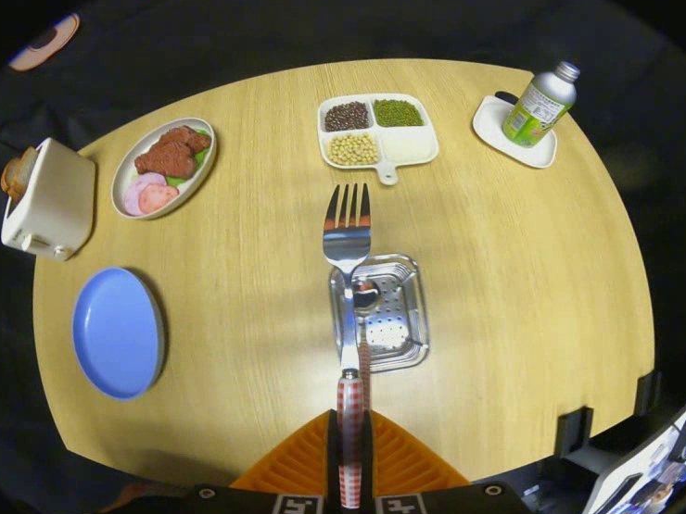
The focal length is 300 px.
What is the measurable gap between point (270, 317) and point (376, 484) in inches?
11.30

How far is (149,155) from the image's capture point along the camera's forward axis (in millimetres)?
402

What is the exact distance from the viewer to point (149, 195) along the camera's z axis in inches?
15.35

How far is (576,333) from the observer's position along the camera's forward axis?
29.2 cm

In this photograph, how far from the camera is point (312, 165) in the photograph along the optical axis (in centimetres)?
38.6

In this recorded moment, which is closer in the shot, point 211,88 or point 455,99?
point 455,99

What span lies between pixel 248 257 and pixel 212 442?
281 mm

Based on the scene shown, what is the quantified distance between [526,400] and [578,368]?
0.299ft

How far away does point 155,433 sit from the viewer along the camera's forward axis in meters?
0.300

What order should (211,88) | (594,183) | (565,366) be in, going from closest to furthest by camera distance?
(565,366), (594,183), (211,88)

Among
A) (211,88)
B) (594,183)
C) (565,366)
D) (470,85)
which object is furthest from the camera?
(211,88)

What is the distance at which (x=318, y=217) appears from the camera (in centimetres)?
36.3

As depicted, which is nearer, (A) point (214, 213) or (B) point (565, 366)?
(B) point (565, 366)

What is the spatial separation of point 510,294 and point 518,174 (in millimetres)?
195

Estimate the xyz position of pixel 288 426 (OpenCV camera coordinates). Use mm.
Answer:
(-65, 222, 296)

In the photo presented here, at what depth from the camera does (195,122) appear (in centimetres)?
41.6

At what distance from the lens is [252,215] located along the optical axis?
0.374 meters

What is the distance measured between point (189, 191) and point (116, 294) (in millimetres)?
204

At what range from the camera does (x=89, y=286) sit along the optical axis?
34.4 centimetres

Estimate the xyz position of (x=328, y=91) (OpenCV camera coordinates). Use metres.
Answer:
(-0.025, -0.317, 0.432)

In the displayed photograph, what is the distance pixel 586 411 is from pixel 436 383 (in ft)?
0.751

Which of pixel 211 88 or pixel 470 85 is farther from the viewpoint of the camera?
pixel 211 88

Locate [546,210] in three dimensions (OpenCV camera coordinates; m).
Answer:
(0.271, -0.081, 0.341)
